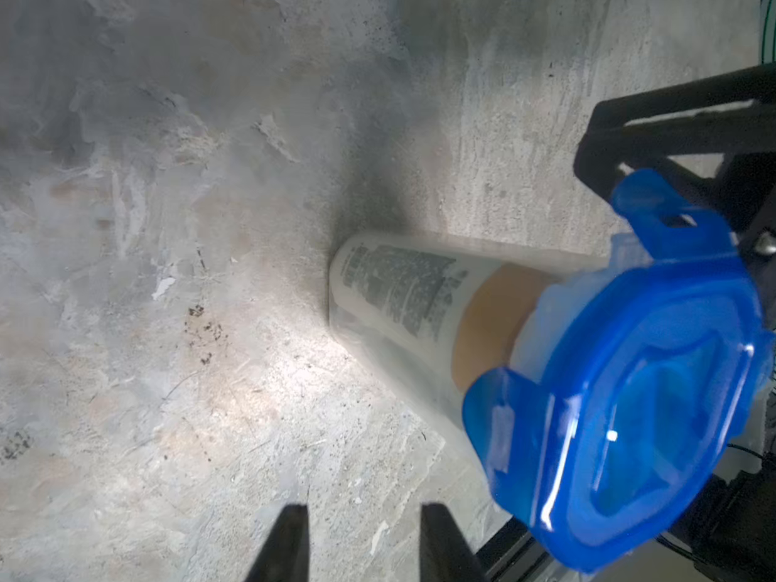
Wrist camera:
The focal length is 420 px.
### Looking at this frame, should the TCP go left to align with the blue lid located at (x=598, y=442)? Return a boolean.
False

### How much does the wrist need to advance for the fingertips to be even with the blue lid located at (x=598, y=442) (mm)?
14

